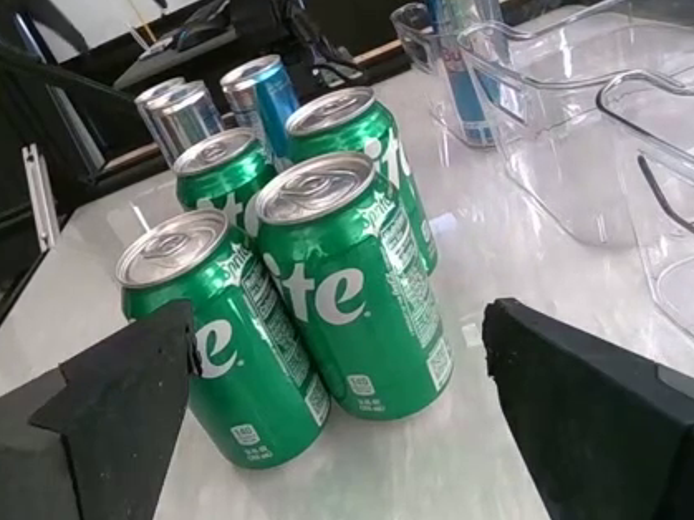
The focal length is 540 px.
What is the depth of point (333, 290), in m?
0.217
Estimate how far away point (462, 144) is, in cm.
49.0
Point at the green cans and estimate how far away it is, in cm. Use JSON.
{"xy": [317, 293], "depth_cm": 21.9}
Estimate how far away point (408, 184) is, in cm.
31.8
